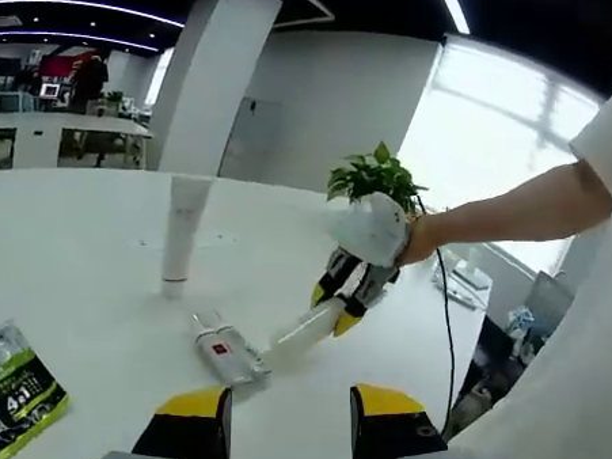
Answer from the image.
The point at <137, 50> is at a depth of 15.2 ft.
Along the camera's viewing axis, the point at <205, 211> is 2.6 ft out.
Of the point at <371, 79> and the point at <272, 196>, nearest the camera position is the point at <272, 196>.
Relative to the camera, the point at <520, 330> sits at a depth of 3.5 ft.
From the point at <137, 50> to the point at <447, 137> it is 20.6 ft.
